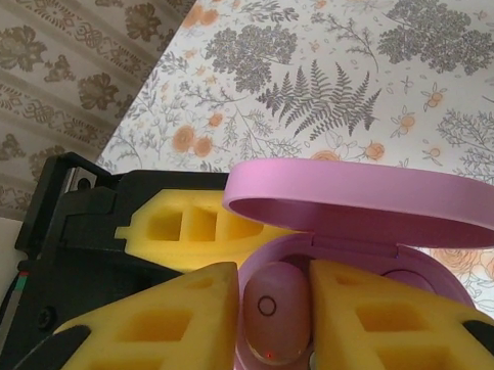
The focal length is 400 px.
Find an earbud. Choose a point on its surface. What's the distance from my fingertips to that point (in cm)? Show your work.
Where the fingertips would meet: pixel (275, 279), depth ≈ 9.3 cm
Earbud: pixel (277, 312), depth ≈ 8.1 cm
Ahead = object depth - fingertip depth = 8.1 - 9.3 = -1.2 cm
Right of the fingertips ≈ 0.0 cm
Down from the fingertips ≈ 0.2 cm
Straight-line distance = sqrt(ahead^2 + right^2 + down^2) = sqrt((-1.2)^2 + 0.0^2 + 0.2^2) = 1.2 cm
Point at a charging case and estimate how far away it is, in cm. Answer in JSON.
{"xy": [427, 209], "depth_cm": 6.6}
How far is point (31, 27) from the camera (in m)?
0.565
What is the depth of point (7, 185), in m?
0.615
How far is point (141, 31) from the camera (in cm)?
69.1
